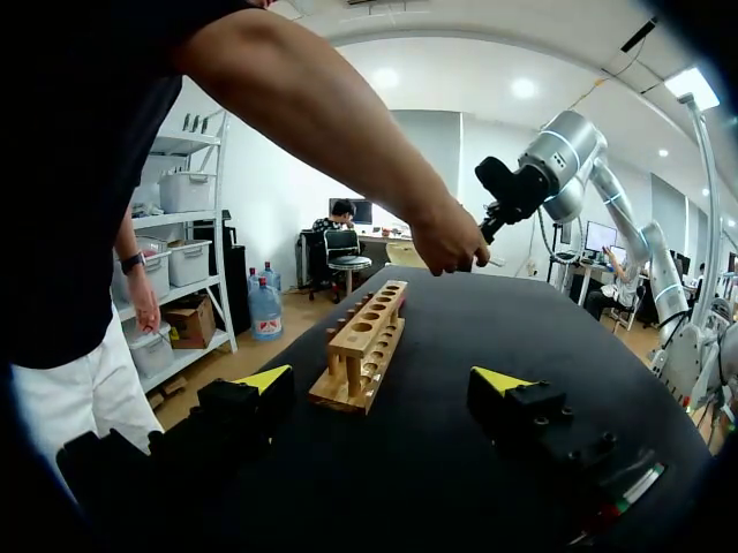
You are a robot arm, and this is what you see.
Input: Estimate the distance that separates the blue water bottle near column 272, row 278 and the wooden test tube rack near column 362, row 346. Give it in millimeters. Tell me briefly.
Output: Just about 2211mm.
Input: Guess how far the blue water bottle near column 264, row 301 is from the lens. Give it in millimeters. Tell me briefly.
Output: The depth is 1642mm.
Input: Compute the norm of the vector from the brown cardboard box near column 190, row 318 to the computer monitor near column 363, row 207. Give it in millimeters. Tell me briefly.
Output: Straight line: 2134mm.
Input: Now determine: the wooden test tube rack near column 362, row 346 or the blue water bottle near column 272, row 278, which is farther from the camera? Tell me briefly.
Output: Probably the blue water bottle.
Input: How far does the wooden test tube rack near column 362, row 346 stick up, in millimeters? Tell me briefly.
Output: It stands 83mm high.
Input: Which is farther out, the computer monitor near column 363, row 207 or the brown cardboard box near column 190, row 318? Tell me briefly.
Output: The computer monitor is further.
